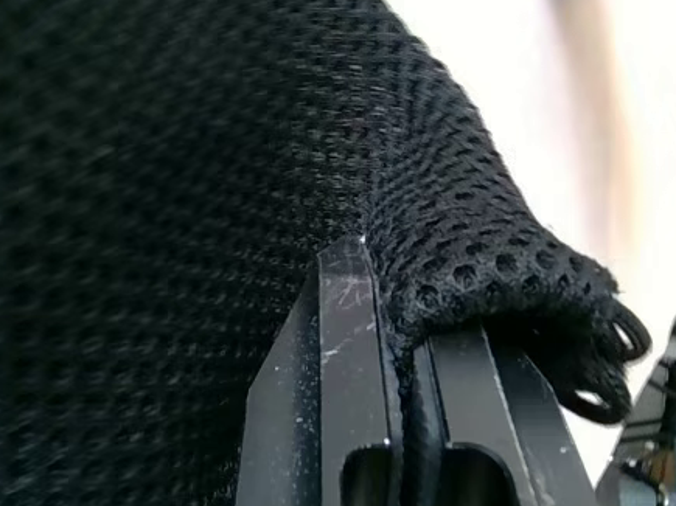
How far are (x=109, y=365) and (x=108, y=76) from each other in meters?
0.036

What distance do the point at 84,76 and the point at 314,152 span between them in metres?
0.039

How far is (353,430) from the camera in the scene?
5.8cm

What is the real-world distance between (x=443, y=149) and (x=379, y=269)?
1.08 inches

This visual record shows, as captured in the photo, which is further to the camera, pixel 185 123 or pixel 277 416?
pixel 185 123

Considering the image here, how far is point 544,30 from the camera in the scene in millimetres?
195

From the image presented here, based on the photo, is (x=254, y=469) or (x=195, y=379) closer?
(x=254, y=469)

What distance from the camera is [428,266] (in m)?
0.070

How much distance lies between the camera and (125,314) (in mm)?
78

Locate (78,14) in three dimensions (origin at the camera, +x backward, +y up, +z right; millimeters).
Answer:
(-70, 28, -31)

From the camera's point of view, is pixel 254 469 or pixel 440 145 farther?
pixel 440 145

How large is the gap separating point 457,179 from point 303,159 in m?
0.026

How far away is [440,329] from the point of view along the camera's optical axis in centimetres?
6.7

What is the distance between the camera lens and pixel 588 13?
21.9 centimetres

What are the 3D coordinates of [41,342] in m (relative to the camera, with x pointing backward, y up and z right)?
(-0.071, -0.010, -0.035)

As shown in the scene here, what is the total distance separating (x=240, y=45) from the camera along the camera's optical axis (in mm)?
90

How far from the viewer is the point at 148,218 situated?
3.20 inches

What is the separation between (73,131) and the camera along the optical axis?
7.1cm

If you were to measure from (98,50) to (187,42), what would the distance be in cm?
1.4

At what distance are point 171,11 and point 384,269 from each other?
45 millimetres

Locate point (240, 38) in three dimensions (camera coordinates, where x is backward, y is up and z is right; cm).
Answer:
(-9.0, 3.2, -1.5)
